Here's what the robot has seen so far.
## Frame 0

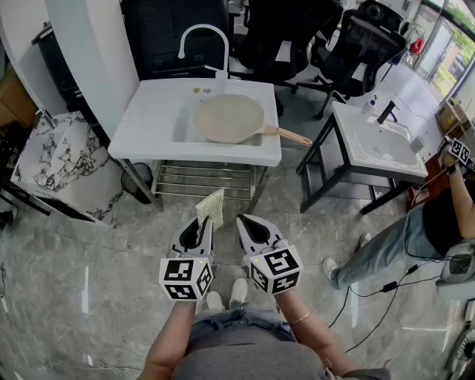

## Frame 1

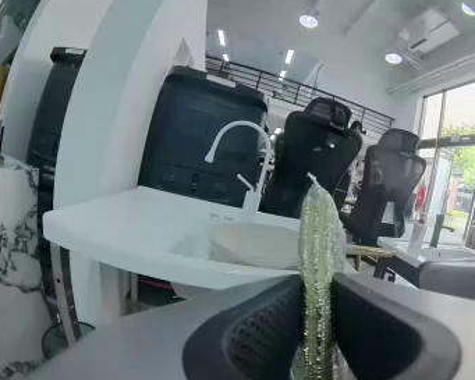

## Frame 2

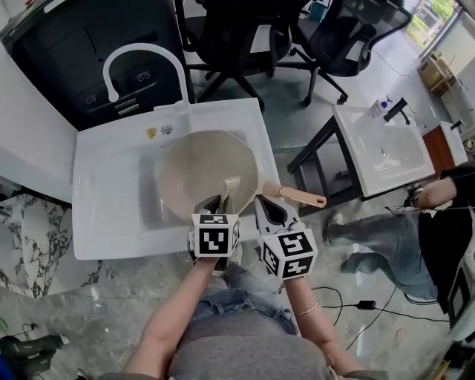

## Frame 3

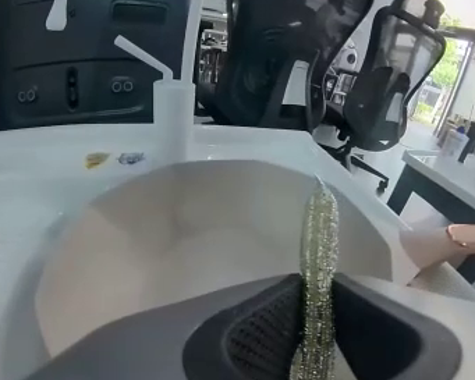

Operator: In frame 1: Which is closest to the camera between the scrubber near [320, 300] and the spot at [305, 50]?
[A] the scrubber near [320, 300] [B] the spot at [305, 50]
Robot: A
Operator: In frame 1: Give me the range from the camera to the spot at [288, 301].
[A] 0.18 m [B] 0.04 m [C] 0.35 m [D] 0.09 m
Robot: D
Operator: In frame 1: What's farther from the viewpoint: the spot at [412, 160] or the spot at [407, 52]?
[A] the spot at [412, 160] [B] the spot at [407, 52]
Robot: B
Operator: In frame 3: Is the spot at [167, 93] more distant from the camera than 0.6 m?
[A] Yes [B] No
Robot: B
